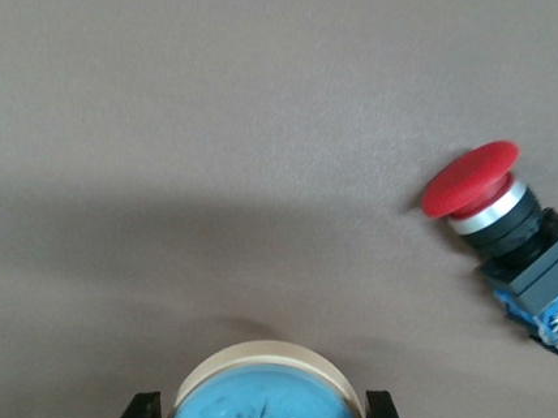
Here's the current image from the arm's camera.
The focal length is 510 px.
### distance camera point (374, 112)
19.1 cm

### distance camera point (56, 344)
19.5 cm

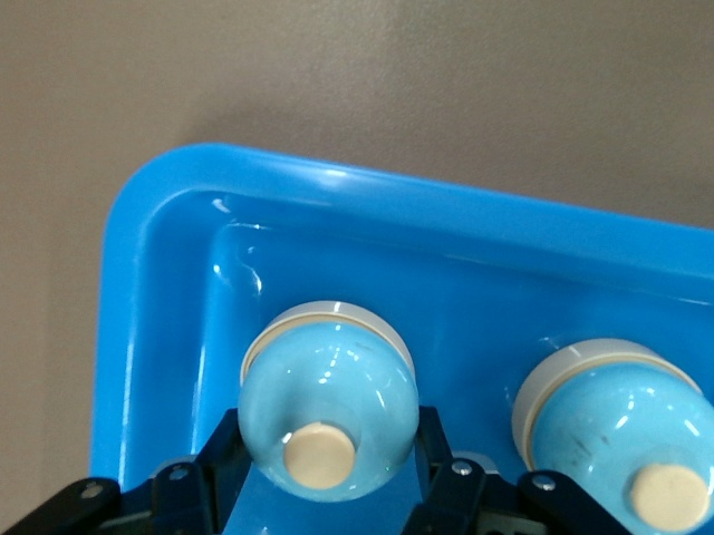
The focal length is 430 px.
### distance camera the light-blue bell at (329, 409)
12.2 cm

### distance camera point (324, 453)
12.0 cm

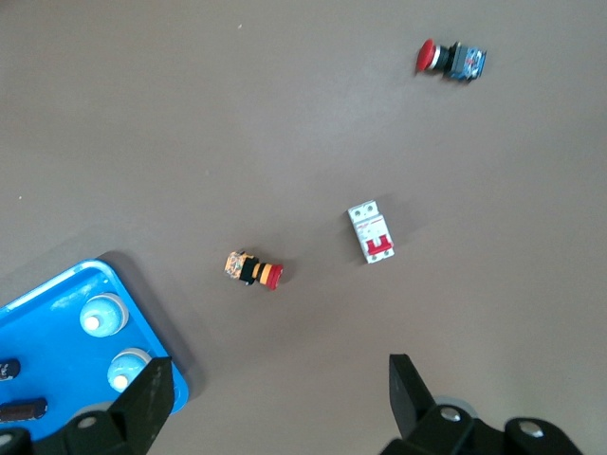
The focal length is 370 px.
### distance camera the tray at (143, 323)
52.9 cm

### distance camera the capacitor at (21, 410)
55.5 cm

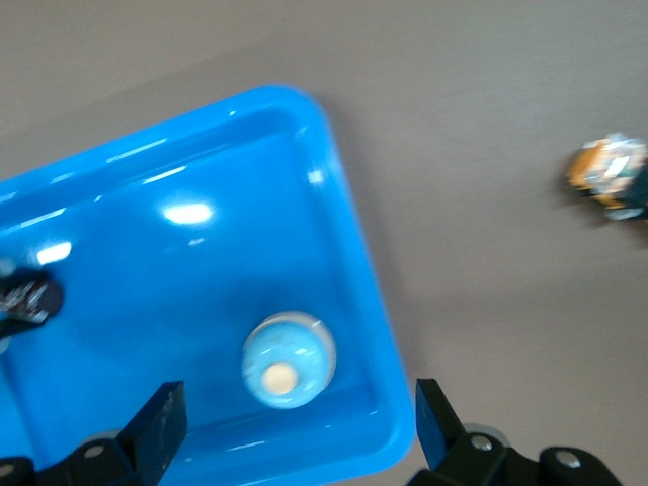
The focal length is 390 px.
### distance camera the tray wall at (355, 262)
24.9 cm

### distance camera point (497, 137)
26.3 cm

